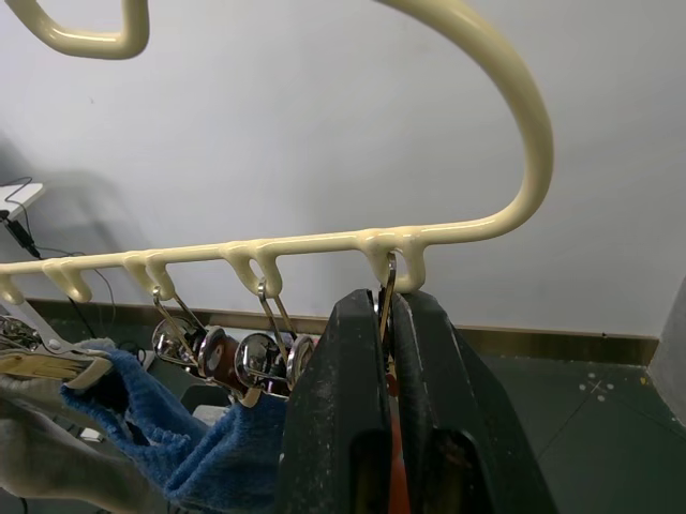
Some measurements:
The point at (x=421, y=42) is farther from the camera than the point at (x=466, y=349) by 60.3 centimetres.
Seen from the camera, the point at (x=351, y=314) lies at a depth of 8.4 centimetres.
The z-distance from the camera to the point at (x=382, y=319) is 9.1 centimetres.
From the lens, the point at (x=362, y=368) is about 6.9 centimetres away.
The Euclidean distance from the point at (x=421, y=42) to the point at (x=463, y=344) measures 70.8 centimetres.
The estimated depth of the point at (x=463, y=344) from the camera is 7.5 centimetres.
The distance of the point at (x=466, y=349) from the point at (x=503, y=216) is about 3.8 centimetres.
